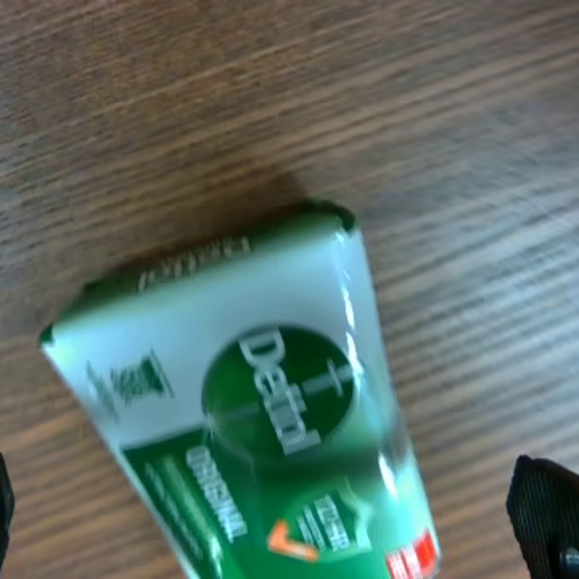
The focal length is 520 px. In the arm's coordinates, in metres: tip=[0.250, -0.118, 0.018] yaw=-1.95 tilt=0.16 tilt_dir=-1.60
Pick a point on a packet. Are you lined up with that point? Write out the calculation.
Packet: at (216, 351)
Where the gripper would land: (269, 465)
Gap right in the picture ≈ -0.009 m
Gap up in the picture ≈ 0.023 m
Picture right, in the arm's axes = (cos(yaw), sin(yaw)) = (cos(-1.95), sin(-1.95)) = (-0.370, -0.929)
Picture up, in the arm's axes = (-sin(yaw), cos(yaw)) = (0.929, -0.370)
Move = gap right × picture right + gap up × picture up = -0.009 × (-0.370, -0.929) + 0.023 × (0.929, -0.370) = (0.025, 0.000) m
Goal = tip + move = (0.250, -0.118) + (0.025, 0.000) = (0.275, -0.118) m
Length of the move = √(0.025² + 0.000²) = 0.025 m
Lined up (within 0.02 m)? 0.025 ≥ 0.02, so no
